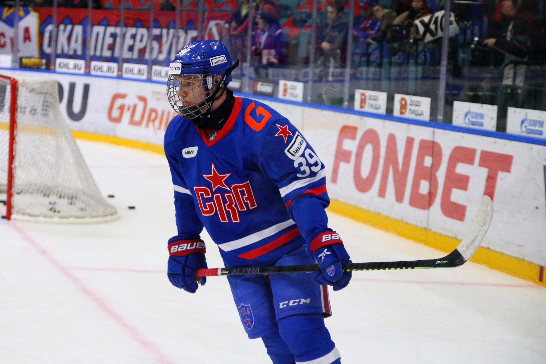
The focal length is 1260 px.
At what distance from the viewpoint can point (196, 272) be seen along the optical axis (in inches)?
165

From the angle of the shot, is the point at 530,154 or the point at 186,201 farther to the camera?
the point at 530,154

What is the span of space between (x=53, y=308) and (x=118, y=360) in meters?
1.17

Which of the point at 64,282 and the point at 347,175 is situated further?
the point at 347,175

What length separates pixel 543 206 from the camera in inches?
283

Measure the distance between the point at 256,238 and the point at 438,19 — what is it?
228 inches

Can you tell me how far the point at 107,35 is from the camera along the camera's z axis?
18.1 metres

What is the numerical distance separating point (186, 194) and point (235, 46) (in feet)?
34.4

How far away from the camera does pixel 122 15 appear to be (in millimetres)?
17906

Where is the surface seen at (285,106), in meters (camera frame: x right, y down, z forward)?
(0.12, -0.74, 12.33)

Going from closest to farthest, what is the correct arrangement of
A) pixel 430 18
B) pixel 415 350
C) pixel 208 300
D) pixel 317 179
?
pixel 317 179 → pixel 415 350 → pixel 208 300 → pixel 430 18

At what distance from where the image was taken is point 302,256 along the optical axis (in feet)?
12.8

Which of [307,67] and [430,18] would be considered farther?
[307,67]

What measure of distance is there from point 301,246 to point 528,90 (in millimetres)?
4308

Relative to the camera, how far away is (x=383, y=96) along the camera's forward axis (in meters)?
10.2

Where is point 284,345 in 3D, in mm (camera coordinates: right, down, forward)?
(36, 515, 3971)

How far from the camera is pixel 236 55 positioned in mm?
14430

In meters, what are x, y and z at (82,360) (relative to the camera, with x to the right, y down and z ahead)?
(-0.77, 0.72, 5.08)

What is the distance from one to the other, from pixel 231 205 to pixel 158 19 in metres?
13.4

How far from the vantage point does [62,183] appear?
9.52 meters

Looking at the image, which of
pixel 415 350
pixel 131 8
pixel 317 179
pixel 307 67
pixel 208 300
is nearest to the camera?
pixel 317 179

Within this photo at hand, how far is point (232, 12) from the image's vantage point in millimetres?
14484

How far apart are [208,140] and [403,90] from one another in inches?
249
